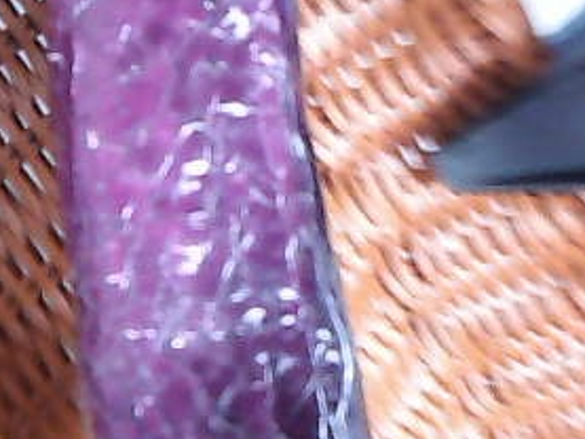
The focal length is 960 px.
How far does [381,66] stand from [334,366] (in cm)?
14.9

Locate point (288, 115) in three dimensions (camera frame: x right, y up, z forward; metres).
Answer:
(-0.001, 0.012, 0.116)

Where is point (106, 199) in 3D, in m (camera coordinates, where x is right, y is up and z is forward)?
(-0.022, 0.002, 0.111)

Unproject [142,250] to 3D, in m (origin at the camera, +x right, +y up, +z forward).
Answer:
(-0.017, -0.003, 0.108)

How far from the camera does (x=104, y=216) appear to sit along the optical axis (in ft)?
0.362

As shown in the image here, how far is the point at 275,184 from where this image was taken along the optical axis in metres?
0.111

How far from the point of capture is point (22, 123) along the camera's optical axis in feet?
0.760

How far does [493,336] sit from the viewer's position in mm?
251

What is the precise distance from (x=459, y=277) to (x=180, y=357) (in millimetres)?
157

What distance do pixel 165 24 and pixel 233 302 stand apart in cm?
3.5

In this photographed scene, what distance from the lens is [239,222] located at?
109mm

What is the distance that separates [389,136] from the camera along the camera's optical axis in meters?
0.247

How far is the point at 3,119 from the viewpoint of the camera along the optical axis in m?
0.229

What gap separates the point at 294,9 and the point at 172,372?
0.164ft

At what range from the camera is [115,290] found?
108 mm

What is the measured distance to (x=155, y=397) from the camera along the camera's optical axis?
0.339 feet
